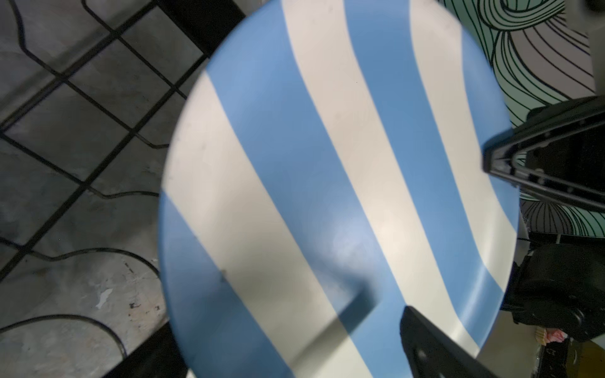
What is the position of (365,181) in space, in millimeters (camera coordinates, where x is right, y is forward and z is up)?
(30, 95, 5)

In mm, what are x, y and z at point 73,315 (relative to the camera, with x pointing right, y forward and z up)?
(-130, 121, -66)

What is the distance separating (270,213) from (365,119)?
56 millimetres

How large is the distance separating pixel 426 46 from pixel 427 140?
0.133 feet

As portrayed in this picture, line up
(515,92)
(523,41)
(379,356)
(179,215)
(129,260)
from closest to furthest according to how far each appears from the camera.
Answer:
(179,215) → (379,356) → (129,260) → (523,41) → (515,92)

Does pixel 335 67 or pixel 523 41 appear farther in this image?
pixel 523 41

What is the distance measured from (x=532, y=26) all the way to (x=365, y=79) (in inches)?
18.67

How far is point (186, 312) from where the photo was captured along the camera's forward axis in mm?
70

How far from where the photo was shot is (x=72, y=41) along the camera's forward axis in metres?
0.12

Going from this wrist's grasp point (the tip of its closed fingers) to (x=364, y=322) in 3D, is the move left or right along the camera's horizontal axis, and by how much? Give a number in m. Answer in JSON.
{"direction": "right", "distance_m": 0.032}

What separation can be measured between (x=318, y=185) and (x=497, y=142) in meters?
0.12

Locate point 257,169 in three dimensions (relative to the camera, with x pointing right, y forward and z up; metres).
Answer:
(-0.015, 0.076, 0.008)

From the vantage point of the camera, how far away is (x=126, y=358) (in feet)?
0.21

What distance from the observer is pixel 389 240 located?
10.4cm

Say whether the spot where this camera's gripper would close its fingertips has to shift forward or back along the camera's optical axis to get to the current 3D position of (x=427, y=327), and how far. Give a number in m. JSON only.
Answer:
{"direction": "back", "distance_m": 0.018}

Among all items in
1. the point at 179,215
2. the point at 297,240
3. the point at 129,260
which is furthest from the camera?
the point at 129,260

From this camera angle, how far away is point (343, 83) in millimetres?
86

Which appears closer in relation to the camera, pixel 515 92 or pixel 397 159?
pixel 397 159

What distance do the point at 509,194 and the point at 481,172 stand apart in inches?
1.17

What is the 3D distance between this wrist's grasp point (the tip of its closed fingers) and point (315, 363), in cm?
2.2

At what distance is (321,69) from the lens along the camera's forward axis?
81mm

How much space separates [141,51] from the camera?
0.447 feet

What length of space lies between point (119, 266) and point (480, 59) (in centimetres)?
23.8

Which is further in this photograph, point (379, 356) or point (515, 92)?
point (515, 92)

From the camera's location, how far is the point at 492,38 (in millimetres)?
373

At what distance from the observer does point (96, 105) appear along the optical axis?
12.5cm

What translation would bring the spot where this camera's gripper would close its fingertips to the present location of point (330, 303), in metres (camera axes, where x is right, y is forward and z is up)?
(0.014, 0.000, 0.004)
